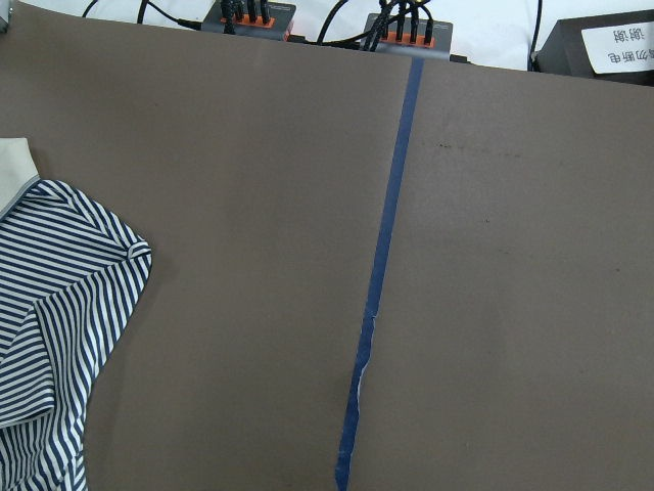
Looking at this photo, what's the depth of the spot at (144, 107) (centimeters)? 41.0 centimeters.
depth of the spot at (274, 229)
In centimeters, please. Roughly 37.5 centimeters.
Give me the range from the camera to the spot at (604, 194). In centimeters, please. Its depth is about 36.4 centimeters.
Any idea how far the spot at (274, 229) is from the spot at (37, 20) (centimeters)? Around 30.5 centimeters, point to point.
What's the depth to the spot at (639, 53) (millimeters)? Depth: 428 millimeters.
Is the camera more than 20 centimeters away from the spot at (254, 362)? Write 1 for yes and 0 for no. 1
